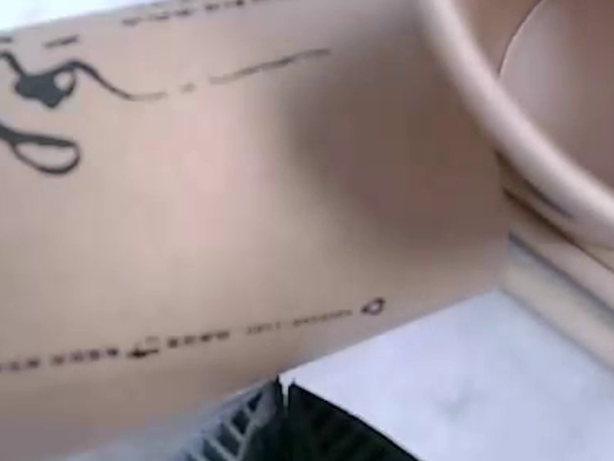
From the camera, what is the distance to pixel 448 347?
13.9 centimetres

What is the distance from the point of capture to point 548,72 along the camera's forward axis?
0.138 meters

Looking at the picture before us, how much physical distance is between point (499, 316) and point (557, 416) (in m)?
0.021

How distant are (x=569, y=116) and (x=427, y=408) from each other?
0.195 feet

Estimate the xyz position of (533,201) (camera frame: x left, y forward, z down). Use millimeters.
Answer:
(-40, 131, -5)

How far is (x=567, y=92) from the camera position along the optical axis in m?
0.136

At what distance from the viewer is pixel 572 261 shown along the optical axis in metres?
0.129

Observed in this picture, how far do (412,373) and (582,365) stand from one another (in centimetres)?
3.1

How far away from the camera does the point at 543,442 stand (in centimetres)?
13.4

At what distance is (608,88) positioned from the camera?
0.135m

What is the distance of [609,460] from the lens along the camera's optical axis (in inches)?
5.21

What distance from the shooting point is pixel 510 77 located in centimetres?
13.9

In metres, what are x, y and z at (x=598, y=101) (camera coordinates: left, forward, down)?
(-0.053, 0.135, -0.023)

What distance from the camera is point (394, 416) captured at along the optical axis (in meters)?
0.140

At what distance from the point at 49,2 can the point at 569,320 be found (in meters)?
0.124

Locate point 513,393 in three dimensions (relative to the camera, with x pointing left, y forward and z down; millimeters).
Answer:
(-38, 136, 30)
